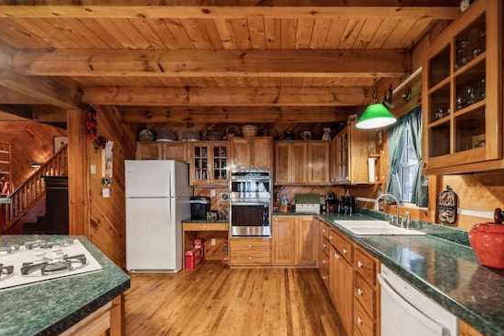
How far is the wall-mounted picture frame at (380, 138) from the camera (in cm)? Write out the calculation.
Edge pixels: (380, 129), (380, 146)
Actual size ≈ 21.5 cm
Size in the image = 146 − 129 = 17 px
Focal length ≈ 260 px
Depth = focal length × actual size ÷ size in the image = 260 × 21.5 ÷ 17 = 328.8 cm
